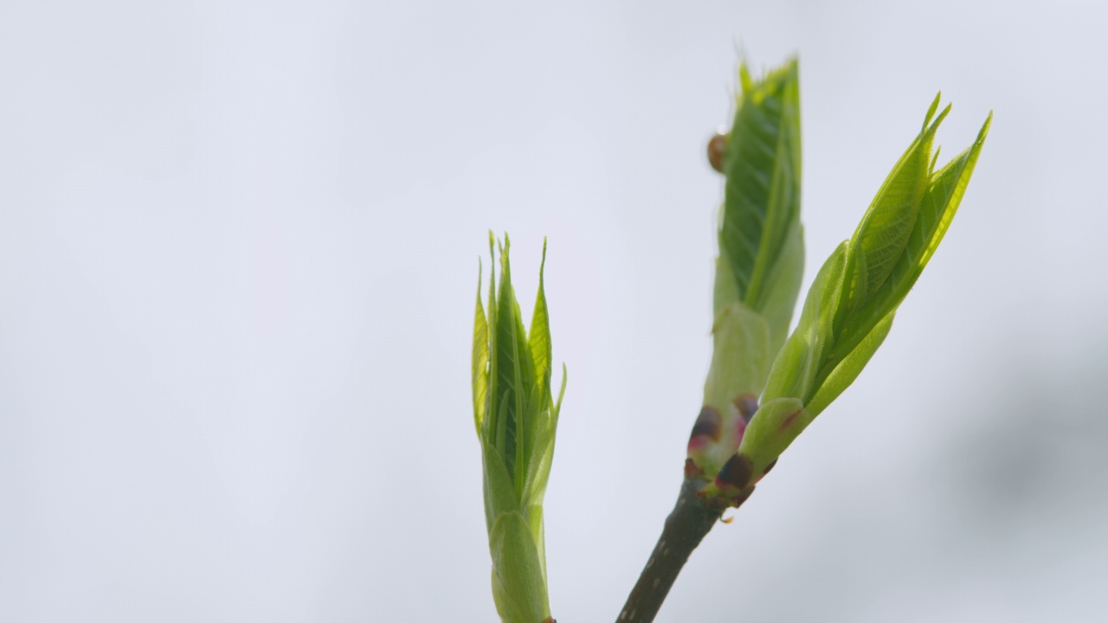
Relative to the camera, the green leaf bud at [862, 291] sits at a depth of 14.6cm.
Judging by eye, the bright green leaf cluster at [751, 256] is 15.6cm from the camera.
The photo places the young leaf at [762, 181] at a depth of 15.2cm.
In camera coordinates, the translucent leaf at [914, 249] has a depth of 14.7cm.
